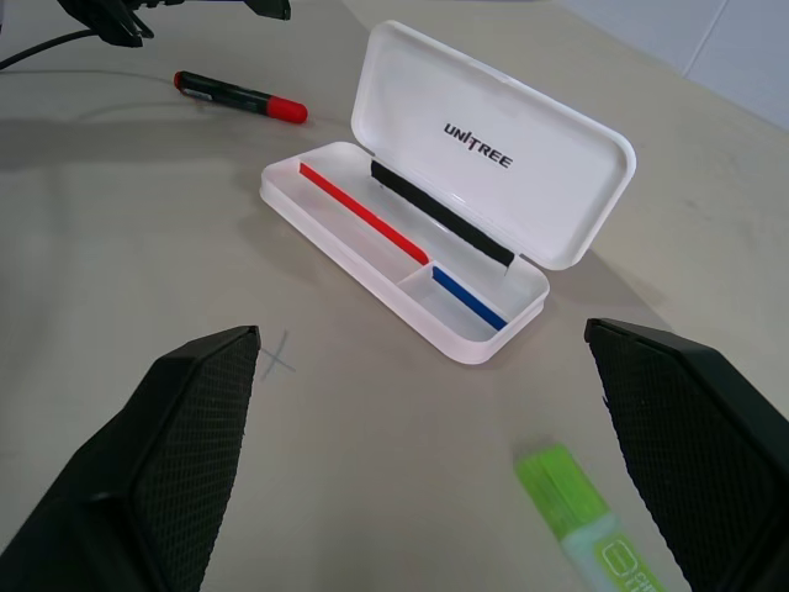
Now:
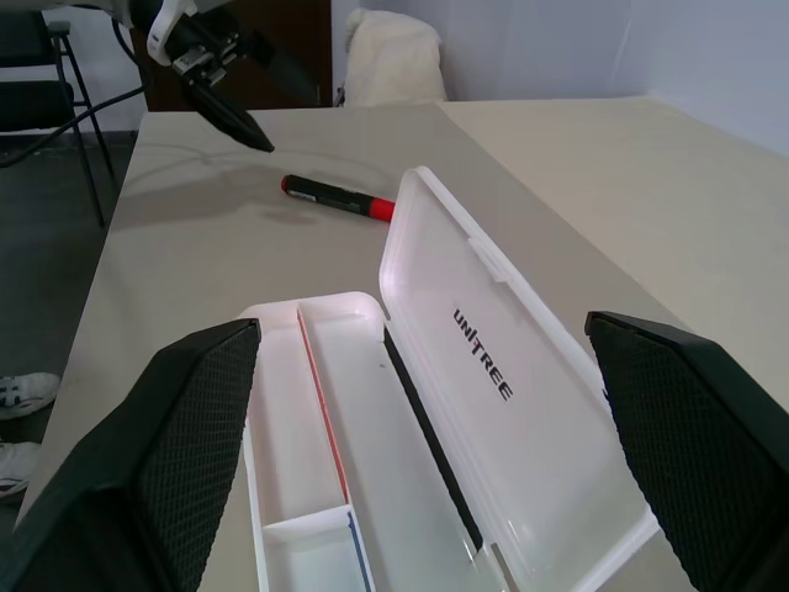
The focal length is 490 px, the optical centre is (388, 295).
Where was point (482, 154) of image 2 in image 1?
hidden
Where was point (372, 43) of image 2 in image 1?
out of view
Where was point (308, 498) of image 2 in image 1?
hidden
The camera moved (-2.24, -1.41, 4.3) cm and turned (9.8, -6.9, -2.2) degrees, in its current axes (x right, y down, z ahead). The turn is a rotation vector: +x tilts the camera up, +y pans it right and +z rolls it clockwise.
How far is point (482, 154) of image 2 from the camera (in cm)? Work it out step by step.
In image 1: hidden, so can't triangulate
Depth by eye ≈ 59.0 cm
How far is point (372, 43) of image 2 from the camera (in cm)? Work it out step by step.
In image 1: out of view, so can't triangulate
Depth by eye ≈ 118.4 cm
